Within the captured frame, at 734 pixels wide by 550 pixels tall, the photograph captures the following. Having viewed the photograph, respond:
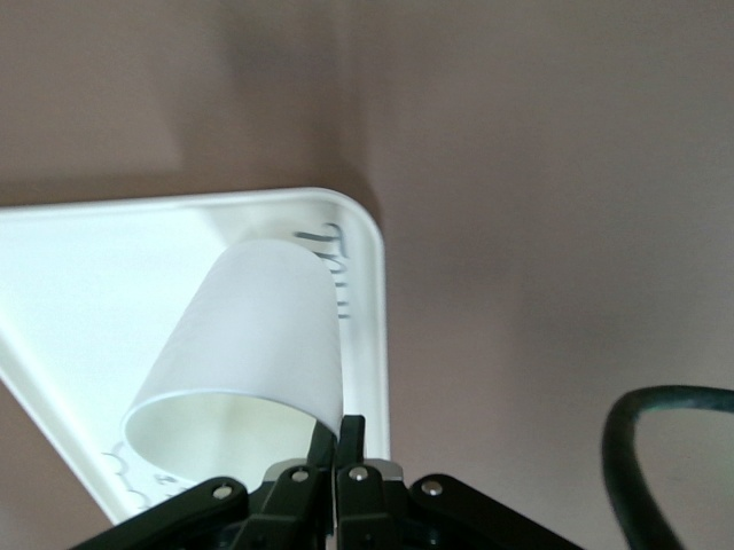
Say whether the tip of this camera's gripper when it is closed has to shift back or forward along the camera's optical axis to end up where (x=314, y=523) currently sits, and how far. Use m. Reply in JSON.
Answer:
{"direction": "back", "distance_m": 0.059}

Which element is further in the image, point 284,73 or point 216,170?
point 216,170

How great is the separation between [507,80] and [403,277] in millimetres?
108

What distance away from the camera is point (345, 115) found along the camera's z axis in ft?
0.627

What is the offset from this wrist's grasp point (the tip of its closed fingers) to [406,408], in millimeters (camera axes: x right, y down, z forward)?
(36, 31, 140)

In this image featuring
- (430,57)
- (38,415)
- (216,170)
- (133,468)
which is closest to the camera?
(430,57)

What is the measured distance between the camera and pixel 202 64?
17.7cm

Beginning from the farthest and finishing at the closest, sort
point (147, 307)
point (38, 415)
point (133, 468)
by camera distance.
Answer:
1. point (133, 468)
2. point (38, 415)
3. point (147, 307)

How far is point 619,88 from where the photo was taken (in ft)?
0.625

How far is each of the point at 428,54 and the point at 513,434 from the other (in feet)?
0.877

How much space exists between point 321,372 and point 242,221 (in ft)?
0.320

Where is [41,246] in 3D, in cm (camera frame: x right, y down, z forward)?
(-16.1, -1.5, 21.6)

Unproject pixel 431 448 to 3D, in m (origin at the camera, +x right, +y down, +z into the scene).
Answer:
(0.047, 0.129, 0.332)

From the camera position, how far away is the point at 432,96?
189 millimetres

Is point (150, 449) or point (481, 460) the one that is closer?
point (150, 449)

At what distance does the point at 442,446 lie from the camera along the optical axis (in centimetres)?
33.1

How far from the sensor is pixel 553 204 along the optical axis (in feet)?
0.725

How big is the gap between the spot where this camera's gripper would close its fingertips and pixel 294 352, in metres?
0.042

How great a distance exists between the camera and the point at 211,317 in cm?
15.1

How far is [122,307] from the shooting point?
240 mm

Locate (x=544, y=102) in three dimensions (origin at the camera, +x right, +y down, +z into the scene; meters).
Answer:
(0.076, -0.076, 0.192)

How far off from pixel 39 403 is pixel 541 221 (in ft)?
1.035

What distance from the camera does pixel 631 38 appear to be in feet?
0.588

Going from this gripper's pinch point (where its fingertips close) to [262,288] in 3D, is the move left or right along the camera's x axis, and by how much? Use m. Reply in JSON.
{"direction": "left", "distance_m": 0.029}

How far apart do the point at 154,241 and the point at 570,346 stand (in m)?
0.249

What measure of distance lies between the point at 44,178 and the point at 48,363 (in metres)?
0.122

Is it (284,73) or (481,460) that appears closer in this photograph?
(284,73)
